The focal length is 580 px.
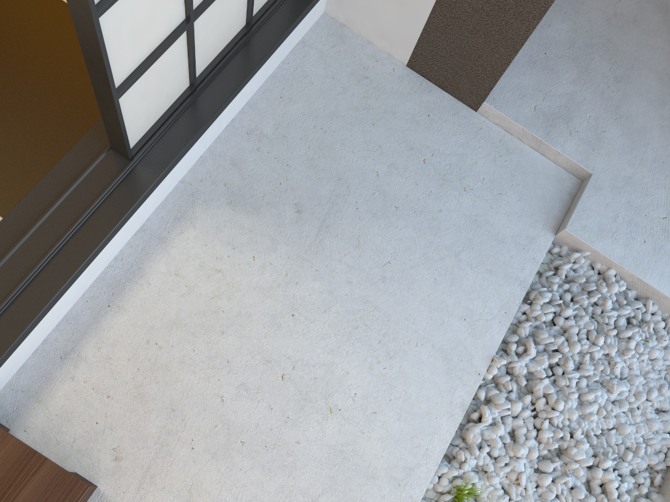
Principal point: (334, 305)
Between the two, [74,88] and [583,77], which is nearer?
[74,88]

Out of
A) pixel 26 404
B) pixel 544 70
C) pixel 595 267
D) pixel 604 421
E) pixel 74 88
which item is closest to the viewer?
pixel 26 404

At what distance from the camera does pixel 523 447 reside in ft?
5.87

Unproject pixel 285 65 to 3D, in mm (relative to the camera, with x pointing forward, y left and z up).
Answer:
(2029, 174, 846)

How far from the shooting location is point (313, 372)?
1.72 meters

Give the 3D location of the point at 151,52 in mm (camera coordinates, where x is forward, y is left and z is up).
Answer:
(1445, 459, 633)

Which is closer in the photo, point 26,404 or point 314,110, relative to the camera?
point 26,404

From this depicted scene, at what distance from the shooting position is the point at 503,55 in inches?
74.0

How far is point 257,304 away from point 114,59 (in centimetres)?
76

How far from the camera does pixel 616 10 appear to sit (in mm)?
2353

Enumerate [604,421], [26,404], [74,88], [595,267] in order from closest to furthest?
[26,404], [74,88], [604,421], [595,267]

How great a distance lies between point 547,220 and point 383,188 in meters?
0.61

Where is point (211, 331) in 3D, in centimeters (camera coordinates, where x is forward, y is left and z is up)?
(170, 36, -8)

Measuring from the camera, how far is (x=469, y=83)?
2047 millimetres

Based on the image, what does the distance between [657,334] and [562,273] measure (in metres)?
0.41

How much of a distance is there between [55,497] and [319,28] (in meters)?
1.75

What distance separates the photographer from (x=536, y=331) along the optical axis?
1.93 meters

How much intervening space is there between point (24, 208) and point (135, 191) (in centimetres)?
29

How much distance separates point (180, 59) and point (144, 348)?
2.67 ft

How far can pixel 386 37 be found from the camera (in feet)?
6.81

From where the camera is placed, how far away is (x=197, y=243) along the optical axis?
177 cm

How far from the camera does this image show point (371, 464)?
168 centimetres

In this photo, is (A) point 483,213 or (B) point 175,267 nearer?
(B) point 175,267
